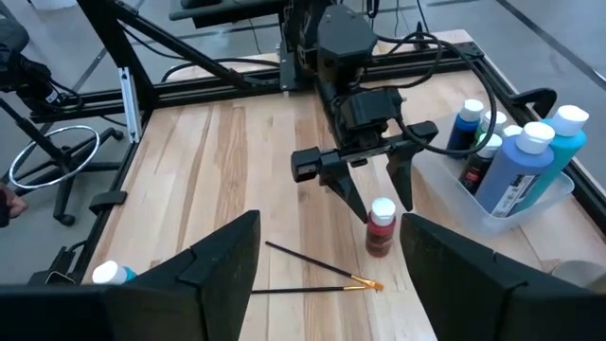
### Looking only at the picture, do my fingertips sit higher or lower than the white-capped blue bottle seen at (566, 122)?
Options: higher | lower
lower

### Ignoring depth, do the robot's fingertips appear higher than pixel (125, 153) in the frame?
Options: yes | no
no

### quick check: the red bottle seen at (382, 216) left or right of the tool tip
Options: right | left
right

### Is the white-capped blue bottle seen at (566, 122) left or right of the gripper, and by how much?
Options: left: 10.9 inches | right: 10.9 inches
right: 10.9 inches

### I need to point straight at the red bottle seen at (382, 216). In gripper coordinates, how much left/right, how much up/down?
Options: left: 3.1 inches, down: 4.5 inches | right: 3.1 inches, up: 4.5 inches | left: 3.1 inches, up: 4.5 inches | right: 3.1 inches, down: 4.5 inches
right: 3.1 inches, down: 4.5 inches

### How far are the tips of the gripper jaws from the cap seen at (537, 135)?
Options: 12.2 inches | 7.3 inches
12.2 inches

